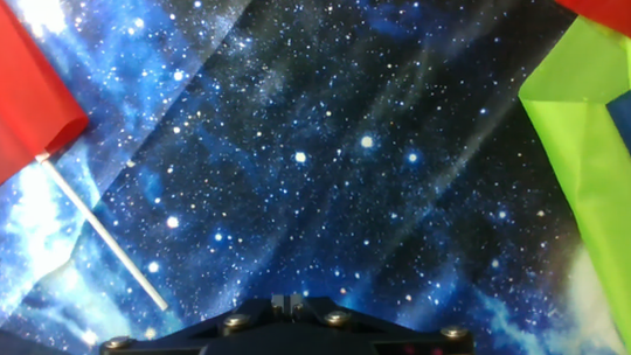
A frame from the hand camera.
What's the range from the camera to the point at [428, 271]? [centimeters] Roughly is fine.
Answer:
42 centimeters
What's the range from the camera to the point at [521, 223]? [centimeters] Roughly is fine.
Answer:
42 centimeters
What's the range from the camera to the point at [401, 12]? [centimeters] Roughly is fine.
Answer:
41 centimeters
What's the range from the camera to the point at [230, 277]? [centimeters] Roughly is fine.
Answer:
42 centimeters
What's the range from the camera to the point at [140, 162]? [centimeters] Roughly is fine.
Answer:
42 centimeters
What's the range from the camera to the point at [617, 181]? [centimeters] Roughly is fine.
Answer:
40 centimeters
